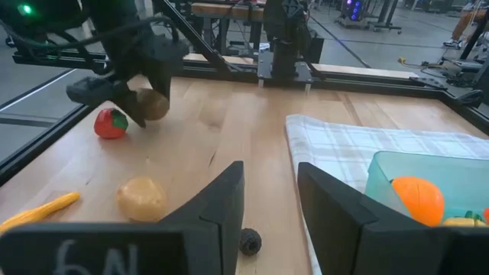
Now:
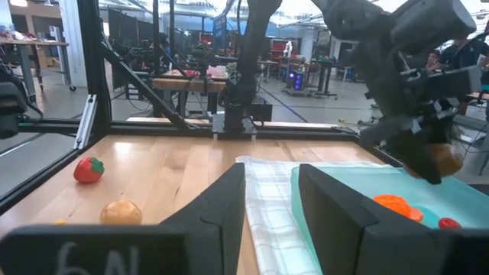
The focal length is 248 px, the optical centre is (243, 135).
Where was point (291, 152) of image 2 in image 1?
[356, 110]
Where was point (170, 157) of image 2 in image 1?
[206, 109]
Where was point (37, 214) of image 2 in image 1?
[51, 179]
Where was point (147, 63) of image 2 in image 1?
out of view
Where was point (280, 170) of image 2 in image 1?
[344, 138]
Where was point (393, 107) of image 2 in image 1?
out of view
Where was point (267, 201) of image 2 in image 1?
hidden
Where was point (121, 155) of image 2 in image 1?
hidden
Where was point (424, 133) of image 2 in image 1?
out of view
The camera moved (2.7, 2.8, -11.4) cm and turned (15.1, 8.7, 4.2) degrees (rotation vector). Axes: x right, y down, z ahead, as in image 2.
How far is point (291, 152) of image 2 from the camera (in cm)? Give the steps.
In image 1: (356, 110)
Lens distortion: small
Corrected for the turn = (356, 110) rotated by (-15.1, -8.7, -4.2) degrees = (314, 169)
Disparity in x = 314 - 291 = 23 px
Pixels from centre = 314 - 243 = 71 px
Depth = (focal length * move right - pixels from centre * move ahead) / disparity = (248 * 2.7 - 71 * (-11.4)) / 23 = (669.6 - (-809.4)) / 23 = 1479 / 23 = 64.3 cm
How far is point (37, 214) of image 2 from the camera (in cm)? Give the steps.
In image 1: (51, 179)
Lens distortion: small
Corrected for the turn = (51, 179) rotated by (-15.1, -8.7, -4.2) degrees = (-37, 285)
Disparity in x = -37 - 37 = -74 px
Pixels from centre = -37 - 243 = -280 px
Depth = (focal length * move right - pixels from centre * move ahead) / disparity = (248 * 2.7 - (-280) * (-11.4)) / (-74) = (669.6 - 3192) / (-74) = -2522.4 / (-74) = 34.1 cm
